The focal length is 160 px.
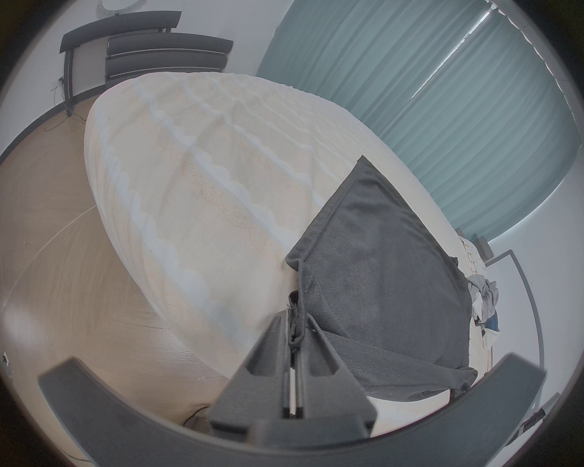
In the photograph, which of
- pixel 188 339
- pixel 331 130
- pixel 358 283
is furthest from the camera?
pixel 331 130

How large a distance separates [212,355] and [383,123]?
1.775 m

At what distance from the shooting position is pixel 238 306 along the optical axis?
9.2cm

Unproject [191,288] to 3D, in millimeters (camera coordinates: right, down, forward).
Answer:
(-63, 35, 88)

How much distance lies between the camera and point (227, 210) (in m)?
0.118

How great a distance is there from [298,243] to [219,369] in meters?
0.118

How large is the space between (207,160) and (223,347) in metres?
0.155

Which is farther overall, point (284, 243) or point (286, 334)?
point (284, 243)

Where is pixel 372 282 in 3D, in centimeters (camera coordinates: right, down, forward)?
(8.8, 5.2, 15.5)

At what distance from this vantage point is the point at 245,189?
0.135 metres

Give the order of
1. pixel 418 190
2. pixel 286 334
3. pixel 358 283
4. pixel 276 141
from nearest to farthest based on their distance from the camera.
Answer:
pixel 286 334 < pixel 358 283 < pixel 276 141 < pixel 418 190

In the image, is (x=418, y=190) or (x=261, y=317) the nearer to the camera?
(x=261, y=317)

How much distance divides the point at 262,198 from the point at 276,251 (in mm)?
51

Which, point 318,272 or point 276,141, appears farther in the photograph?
point 276,141

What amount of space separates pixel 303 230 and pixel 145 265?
129 mm

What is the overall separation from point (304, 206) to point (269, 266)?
0.075 metres

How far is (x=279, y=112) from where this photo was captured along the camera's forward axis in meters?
0.273

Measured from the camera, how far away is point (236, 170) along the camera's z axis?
0.142 m

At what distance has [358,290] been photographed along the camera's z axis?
0.140 m

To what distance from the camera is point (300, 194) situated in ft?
0.542

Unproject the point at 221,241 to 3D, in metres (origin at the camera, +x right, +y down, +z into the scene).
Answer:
(-0.048, 0.005, 0.106)

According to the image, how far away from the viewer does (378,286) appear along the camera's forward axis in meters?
0.157

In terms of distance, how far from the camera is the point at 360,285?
0.144 m
